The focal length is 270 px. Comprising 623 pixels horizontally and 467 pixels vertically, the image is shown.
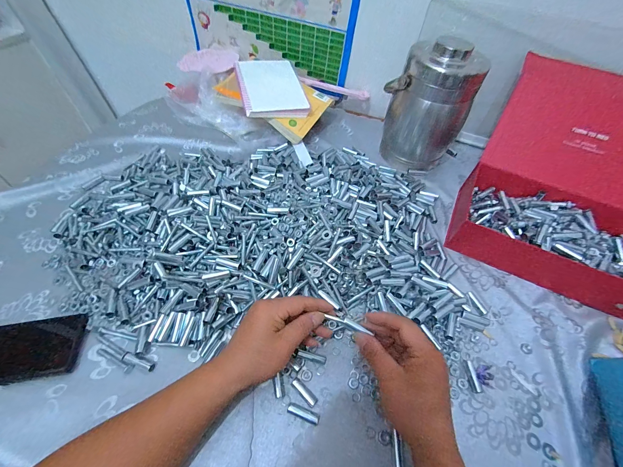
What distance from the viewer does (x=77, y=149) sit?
594 mm

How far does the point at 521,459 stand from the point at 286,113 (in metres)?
0.70

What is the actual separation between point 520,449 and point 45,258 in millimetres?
720

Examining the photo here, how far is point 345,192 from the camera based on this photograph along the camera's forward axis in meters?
0.52

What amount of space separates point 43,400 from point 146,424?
6.57 inches

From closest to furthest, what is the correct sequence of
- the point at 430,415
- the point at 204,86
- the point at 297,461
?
the point at 430,415 → the point at 297,461 → the point at 204,86

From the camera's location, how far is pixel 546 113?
507 mm

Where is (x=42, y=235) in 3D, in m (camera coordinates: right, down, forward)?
(-0.453, 0.004, 0.449)

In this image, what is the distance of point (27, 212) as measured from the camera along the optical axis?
47.3 centimetres

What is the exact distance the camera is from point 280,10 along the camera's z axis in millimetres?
664

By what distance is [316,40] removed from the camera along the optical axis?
68.6 cm

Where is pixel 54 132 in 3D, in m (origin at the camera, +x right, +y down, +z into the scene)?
(-0.963, -0.378, 1.001)

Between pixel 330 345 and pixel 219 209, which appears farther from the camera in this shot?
pixel 219 209

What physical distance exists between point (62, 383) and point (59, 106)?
114.2 cm

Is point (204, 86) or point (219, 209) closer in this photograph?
point (219, 209)

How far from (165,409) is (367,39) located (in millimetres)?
804

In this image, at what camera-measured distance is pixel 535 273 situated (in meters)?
0.53

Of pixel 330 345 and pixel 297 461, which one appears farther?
pixel 330 345

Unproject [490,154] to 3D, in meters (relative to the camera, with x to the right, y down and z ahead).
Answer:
(0.353, -0.155, 0.527)

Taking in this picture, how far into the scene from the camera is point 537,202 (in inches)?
19.97

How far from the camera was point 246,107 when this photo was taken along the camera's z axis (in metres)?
0.59

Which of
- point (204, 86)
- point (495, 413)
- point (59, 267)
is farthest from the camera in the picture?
point (204, 86)

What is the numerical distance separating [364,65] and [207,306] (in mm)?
686
